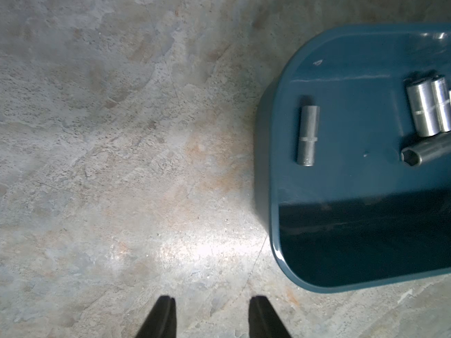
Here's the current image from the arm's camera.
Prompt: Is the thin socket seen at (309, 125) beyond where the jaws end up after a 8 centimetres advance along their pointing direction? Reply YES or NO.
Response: YES.

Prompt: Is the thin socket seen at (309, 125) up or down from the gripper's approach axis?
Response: You'd move up.

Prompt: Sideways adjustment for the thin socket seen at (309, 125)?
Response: 8.2 centimetres to the right or so.

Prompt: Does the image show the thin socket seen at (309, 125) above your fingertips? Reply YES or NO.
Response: YES.

